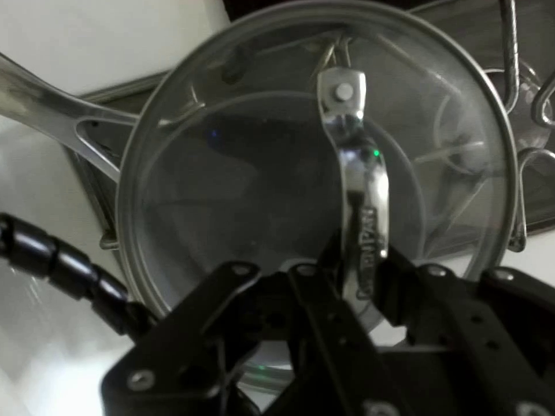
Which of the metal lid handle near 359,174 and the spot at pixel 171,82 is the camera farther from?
spot at pixel 171,82
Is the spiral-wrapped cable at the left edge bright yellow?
No, the spiral-wrapped cable is black.
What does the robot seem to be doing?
Gripping or reaching for a lid's handle.
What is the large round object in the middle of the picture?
It is a clear glass lid with a metal rim and a metal handle.
